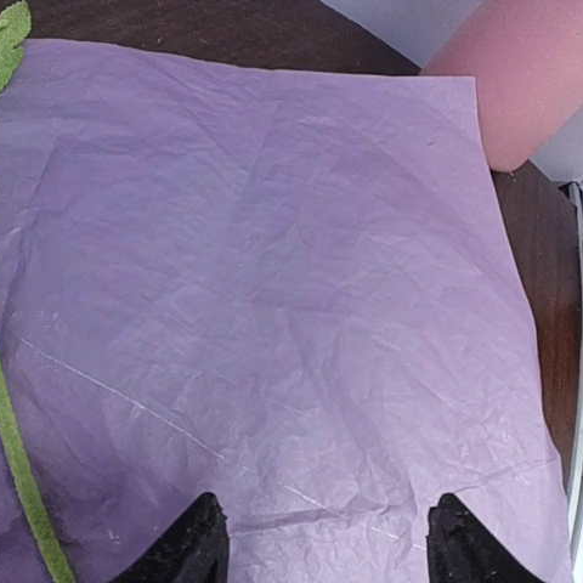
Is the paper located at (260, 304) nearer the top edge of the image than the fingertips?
Yes.
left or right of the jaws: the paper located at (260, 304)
Left.
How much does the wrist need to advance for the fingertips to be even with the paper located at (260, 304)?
9.0 cm.
